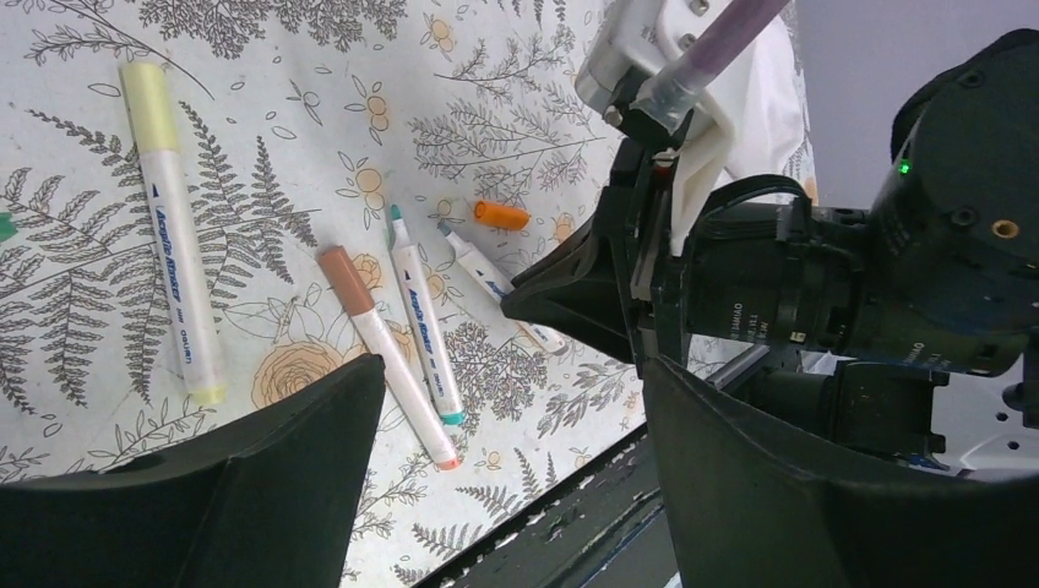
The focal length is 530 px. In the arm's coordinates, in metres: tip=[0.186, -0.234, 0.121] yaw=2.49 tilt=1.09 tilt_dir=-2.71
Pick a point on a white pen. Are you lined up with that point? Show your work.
White pen: at (146, 92)
Spot straight below the gripper: (340, 347)
Gap right in the picture ≈ -0.075 m
Gap up in the picture ≈ 0.092 m
Picture right, in the arm's axes = (cos(yaw), sin(yaw)) = (cos(2.49), sin(2.49)) = (-0.795, 0.606)
Picture up, in the arm's axes = (-sin(yaw), cos(yaw)) = (-0.606, -0.795)
Move = gap right * picture right + gap up * picture up = -0.075 * (-0.795, 0.606) + 0.092 * (-0.606, -0.795) = (0.004, -0.119) m
Target = tip + move = (0.186, -0.234) + (0.004, -0.119) = (0.190, -0.353) m
Length of the move = sqrt(0.004^2 + (-0.119)^2) = 0.119 m
Lined up (within 0.02 m)? 0.119 >= 0.02, so no
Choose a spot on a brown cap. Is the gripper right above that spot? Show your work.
Brown cap: at (333, 260)
Spot straight below the gripper: (340, 347)
Gap right in the picture ≈ -0.006 m
Gap up in the picture ≈ 0.038 m
Picture right, in the arm's axes = (cos(yaw), sin(yaw)) = (cos(2.49), sin(2.49)) = (-0.795, 0.606)
Picture up, in the arm's axes = (-sin(yaw), cos(yaw)) = (-0.606, -0.795)
Move = gap right * picture right + gap up * picture up = -0.006 * (-0.795, 0.606) + 0.038 * (-0.606, -0.795) = (-0.018, -0.034) m
Target = tip + move = (0.186, -0.234) + (-0.018, -0.034) = (0.168, -0.268) m
Length of the move = sqrt((-0.018)^2 + (-0.034)^2) = 0.038 m
Lined up (within 0.02 m)? 0.038 >= 0.02, so no
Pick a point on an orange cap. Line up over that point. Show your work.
Orange cap: at (495, 214)
Spot straight below the gripper: (340, 347)
Gap right in the picture ≈ 0.083 m
Gap up in the picture ≈ 0.069 m
Picture right, in the arm's axes = (cos(yaw), sin(yaw)) = (cos(2.49), sin(2.49)) = (-0.795, 0.606)
Picture up, in the arm's axes = (-sin(yaw), cos(yaw)) = (-0.606, -0.795)
Move = gap right * picture right + gap up * picture up = 0.083 * (-0.795, 0.606) + 0.069 * (-0.606, -0.795) = (-0.108, -0.005) m
Target = tip + move = (0.186, -0.234) + (-0.108, -0.005) = (0.078, -0.239) m
Length of the move = sqrt((-0.108)^2 + (-0.005)^2) = 0.108 m
Lined up before the move (within 0.02 m)? 0.108 >= 0.02, so no
